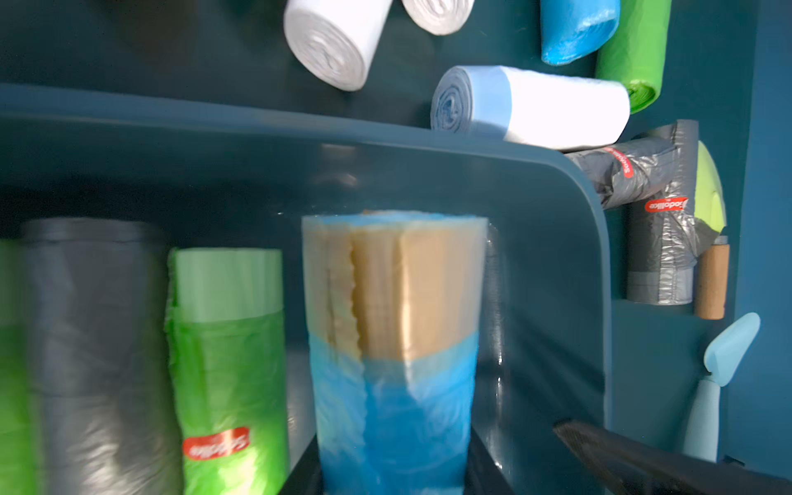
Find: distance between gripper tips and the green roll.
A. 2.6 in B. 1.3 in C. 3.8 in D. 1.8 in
A
